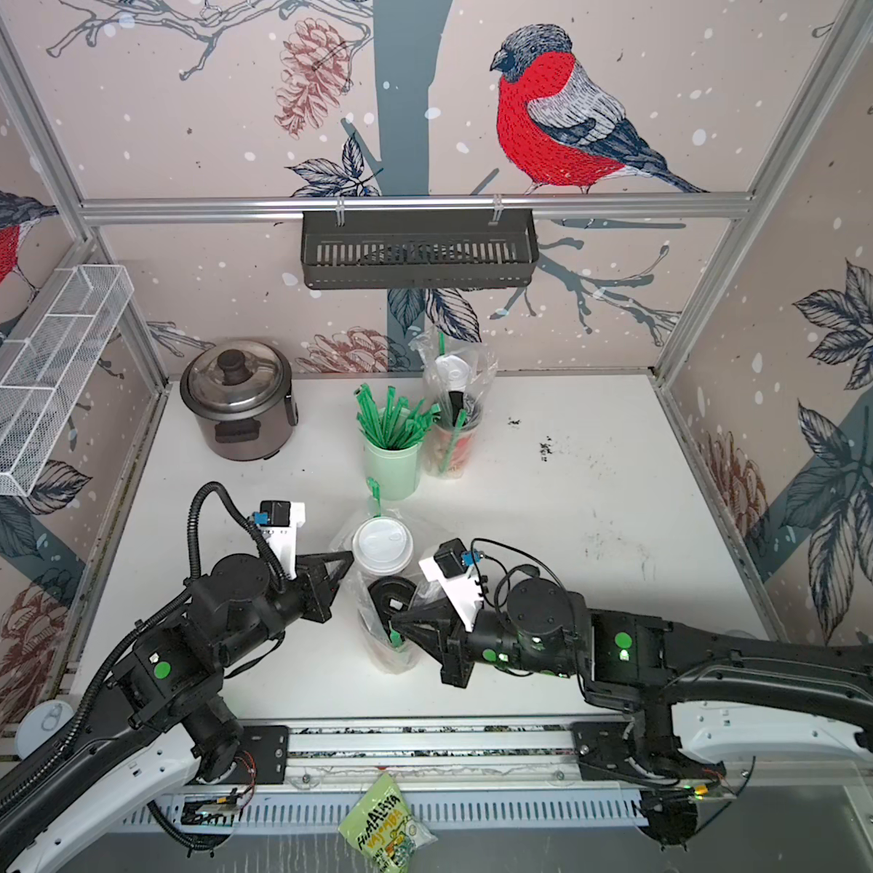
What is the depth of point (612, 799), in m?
0.717
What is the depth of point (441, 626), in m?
0.586
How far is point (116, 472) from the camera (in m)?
1.138
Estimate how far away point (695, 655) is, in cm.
49.4
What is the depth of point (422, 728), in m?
0.783
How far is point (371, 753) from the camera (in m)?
0.763
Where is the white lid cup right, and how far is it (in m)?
(455, 369), 0.996 m
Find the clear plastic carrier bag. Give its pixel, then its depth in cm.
(458, 372), 99.2 cm
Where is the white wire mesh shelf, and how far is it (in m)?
(84, 300), 0.931 m
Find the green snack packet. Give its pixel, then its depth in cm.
(380, 820), 69.5 cm
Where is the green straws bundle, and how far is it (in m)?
(396, 425), 0.980 m
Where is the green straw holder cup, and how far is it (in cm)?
(399, 468), 96.4 cm
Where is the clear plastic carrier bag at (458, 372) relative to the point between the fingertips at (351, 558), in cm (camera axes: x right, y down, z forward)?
18.4, -27.5, 28.6
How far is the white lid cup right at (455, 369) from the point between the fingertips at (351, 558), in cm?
44.0
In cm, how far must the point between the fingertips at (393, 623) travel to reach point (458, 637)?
11.4
